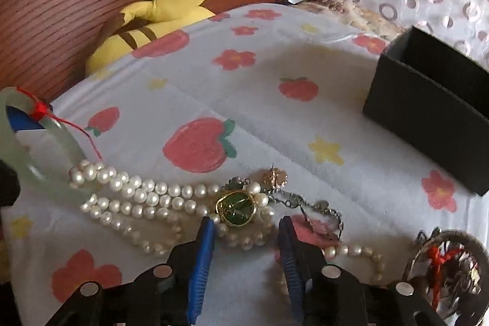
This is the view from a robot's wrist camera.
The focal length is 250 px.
Which way the green-stone gold pendant near (235, 207) moves to reach the black box near (429, 93), left or right in the image: right.
Vertical direction of the black box near (429, 93) from the green-stone gold pendant near (235, 207) in the frame: up
